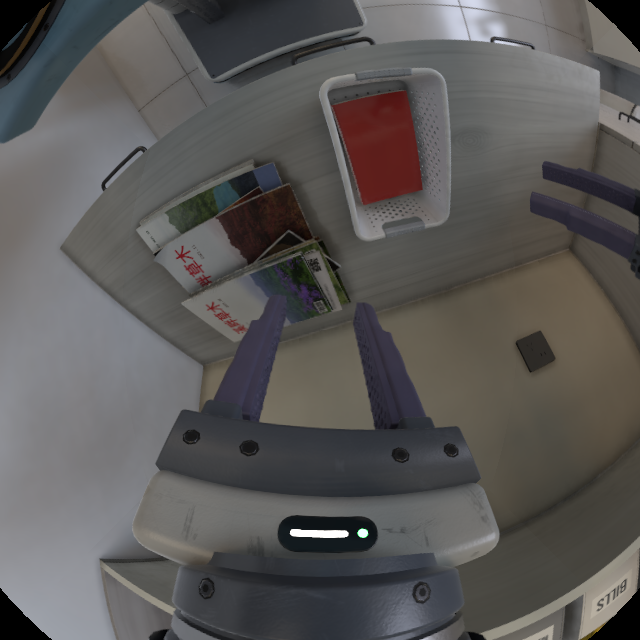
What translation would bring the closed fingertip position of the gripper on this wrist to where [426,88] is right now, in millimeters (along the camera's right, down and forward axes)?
(141, -301, 43)

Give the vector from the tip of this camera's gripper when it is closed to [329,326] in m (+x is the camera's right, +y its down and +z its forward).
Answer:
(0.026, 0.025, 0.528)

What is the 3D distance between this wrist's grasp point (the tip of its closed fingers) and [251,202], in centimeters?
28.9

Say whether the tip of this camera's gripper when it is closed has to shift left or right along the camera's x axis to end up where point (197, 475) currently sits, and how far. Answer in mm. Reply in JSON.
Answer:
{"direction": "left", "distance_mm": 27}

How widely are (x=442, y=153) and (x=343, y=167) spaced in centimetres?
14.8

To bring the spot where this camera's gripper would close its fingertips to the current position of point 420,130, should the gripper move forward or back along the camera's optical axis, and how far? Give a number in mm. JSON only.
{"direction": "forward", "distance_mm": 119}

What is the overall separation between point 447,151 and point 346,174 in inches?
5.85

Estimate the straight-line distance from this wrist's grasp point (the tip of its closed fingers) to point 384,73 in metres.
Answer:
0.279

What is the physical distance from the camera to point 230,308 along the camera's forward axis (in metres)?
0.517

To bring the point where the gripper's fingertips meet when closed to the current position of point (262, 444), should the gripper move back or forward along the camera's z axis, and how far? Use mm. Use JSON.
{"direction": "back", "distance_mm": 114}

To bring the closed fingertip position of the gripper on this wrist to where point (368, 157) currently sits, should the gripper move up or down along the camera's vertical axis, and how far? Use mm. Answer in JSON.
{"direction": "up", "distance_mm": 241}

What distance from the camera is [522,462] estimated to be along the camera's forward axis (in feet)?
1.100

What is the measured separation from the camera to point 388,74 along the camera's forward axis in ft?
0.586

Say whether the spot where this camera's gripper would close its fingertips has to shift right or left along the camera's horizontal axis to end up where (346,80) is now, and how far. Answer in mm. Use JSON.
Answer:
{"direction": "right", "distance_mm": 29}

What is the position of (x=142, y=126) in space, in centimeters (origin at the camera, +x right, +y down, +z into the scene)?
(-74.4, -81.1, 64.1)

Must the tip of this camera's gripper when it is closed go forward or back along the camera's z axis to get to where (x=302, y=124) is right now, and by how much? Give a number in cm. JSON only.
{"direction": "forward", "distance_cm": 12.5}

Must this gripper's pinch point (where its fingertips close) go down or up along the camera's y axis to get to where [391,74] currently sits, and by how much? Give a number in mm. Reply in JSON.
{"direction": "up", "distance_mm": 270}

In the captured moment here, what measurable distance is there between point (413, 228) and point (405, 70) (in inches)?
9.42

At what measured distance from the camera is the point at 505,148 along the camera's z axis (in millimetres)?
312

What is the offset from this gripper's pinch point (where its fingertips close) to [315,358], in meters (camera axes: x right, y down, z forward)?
(-0.012, 0.108, 0.491)
